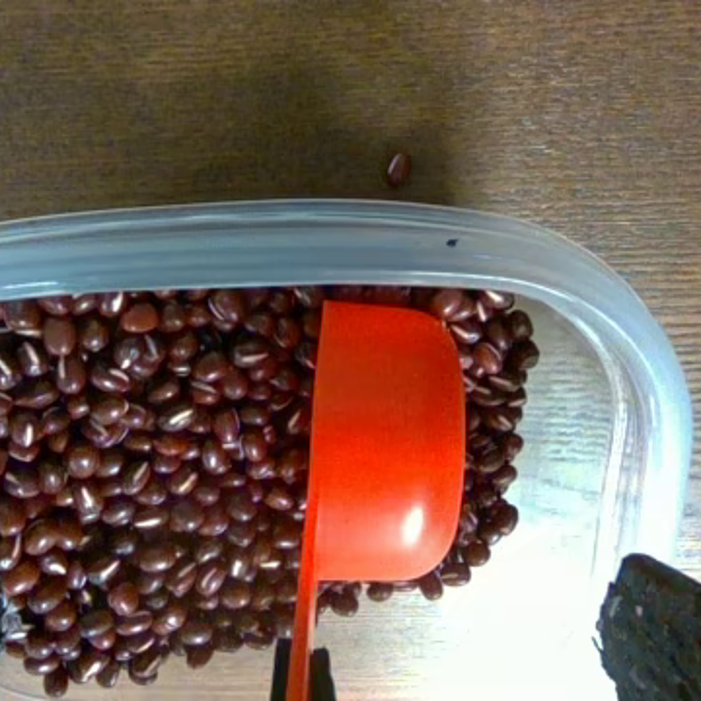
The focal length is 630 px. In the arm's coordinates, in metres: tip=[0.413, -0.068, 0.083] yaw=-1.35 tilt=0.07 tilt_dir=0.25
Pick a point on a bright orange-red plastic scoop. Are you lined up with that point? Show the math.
Bright orange-red plastic scoop: pixel (388, 382)
Spot straight below the gripper: (311, 509)
Error right in the picture ~ 0.014 m
Error up in the picture ~ 0.020 m
Picture right, in the arm's axes = (cos(yaw), sin(yaw)) = (cos(-1.35), sin(-1.35)) = (0.219, -0.976)
Picture up, in the arm's axes = (-sin(yaw), cos(yaw)) = (0.976, 0.219)
Move = error right * picture right + error up * picture up = 0.014 * (0.219, -0.976) + 0.020 * (0.976, 0.219) = (0.023, -0.009) m
Target = tip + move = (0.413, -0.068) + (0.023, -0.009) = (0.436, -0.077) m
Length of the move = sqrt(0.023**2 + (-0.009)**2) = 0.025 m
Lined up (within 0.02 m)? 0.025 >= 0.02, so no
